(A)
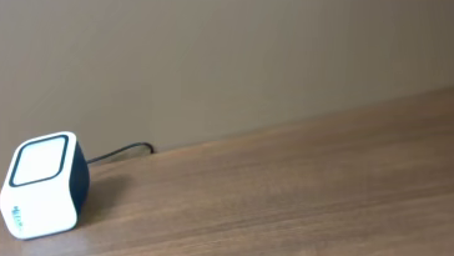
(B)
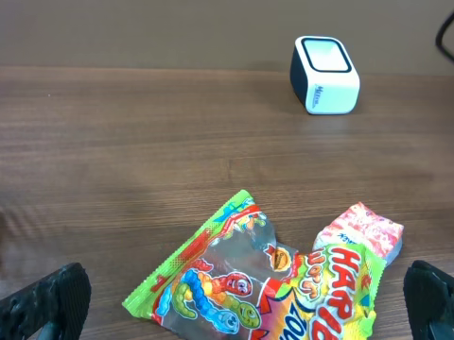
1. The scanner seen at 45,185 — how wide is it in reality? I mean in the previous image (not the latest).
Probably around 11.1 cm.
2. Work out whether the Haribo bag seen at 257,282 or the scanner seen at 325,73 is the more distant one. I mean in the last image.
The scanner is further away.
